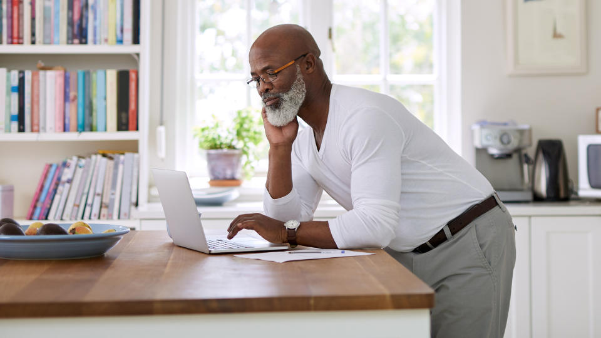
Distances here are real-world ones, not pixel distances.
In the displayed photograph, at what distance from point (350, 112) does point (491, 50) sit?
201 cm

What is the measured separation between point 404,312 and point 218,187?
2.33 meters

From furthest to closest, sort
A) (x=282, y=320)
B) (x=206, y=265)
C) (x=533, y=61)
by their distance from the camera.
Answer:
(x=533, y=61), (x=206, y=265), (x=282, y=320)

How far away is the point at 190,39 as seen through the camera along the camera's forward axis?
11.2ft

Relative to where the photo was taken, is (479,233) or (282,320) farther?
(479,233)

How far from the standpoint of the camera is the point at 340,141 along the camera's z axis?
62.4 inches

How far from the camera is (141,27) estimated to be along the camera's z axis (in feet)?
9.62

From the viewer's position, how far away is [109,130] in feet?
9.70

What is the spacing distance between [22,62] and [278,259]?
99.7 inches

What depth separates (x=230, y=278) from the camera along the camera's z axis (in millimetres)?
1085

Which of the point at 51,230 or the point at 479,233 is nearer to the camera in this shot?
the point at 51,230

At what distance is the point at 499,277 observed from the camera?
1629 mm

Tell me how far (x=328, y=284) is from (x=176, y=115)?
246 centimetres

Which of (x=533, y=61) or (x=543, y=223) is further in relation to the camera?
(x=533, y=61)

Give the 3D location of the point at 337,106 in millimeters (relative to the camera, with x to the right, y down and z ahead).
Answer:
(101, -171, 1609)

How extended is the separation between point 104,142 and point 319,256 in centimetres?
220

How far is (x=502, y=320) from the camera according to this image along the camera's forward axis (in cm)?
165

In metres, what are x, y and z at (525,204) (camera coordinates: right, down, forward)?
(1.09, 0.17, 2.87)

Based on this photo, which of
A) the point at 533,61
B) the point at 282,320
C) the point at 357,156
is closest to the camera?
the point at 282,320

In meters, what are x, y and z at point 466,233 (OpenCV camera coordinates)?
(0.46, 0.18, 1.63)

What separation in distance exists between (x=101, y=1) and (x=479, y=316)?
2339 millimetres

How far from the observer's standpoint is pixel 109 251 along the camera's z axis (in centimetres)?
144

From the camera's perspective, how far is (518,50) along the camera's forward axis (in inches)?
128
